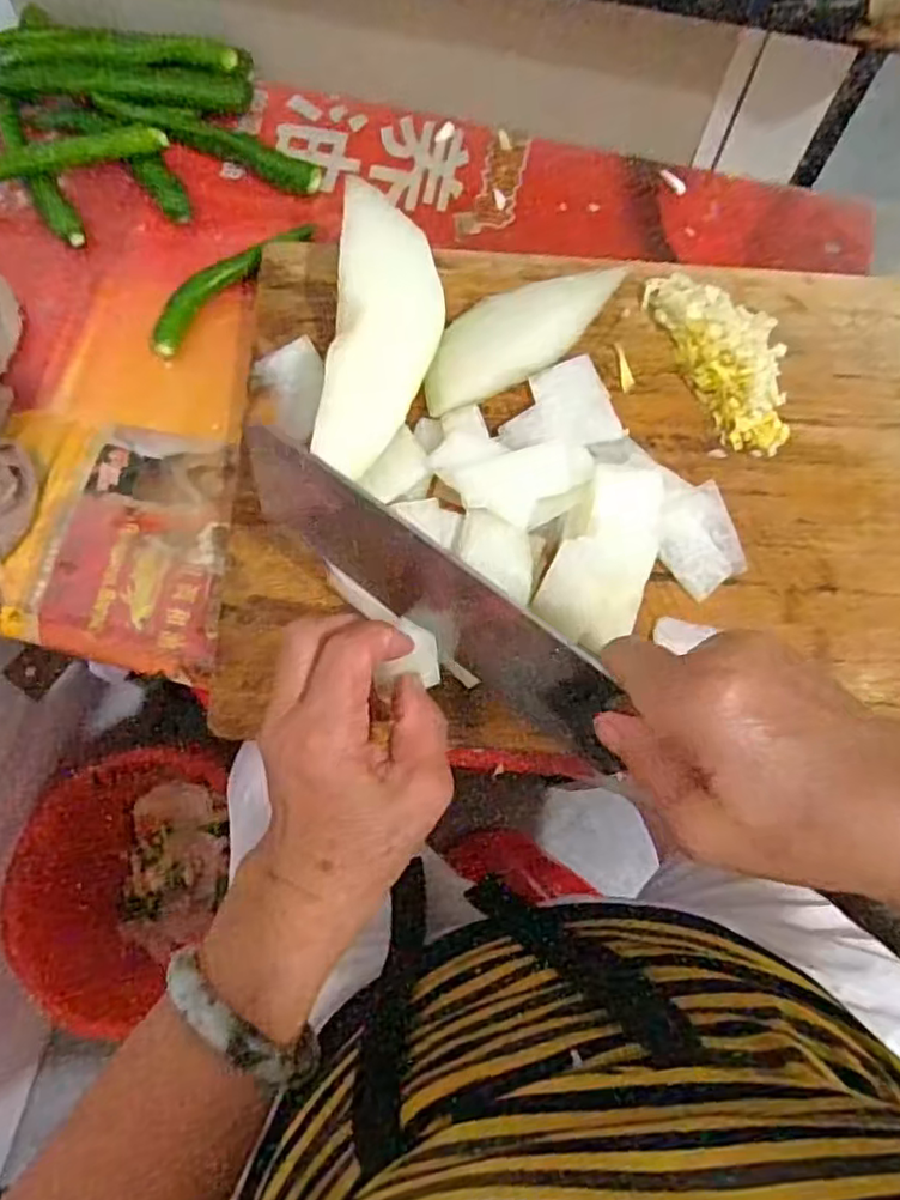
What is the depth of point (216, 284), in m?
0.47
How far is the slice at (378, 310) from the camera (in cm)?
42.1
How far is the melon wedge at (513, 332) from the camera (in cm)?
43.4
